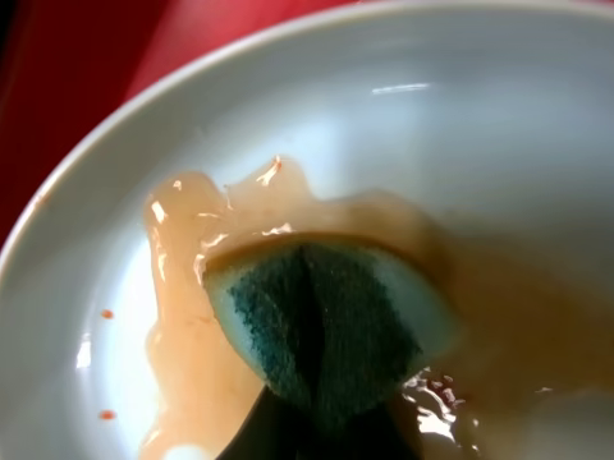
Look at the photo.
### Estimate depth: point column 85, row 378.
I'd say 0.104 meters.

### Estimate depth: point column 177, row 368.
I'd say 0.101 meters.

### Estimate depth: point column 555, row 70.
I'd say 0.072 meters.

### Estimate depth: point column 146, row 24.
I'd say 0.081 meters.

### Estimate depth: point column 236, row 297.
I'd say 0.083 meters.

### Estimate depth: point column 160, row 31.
I'd say 0.081 meters.

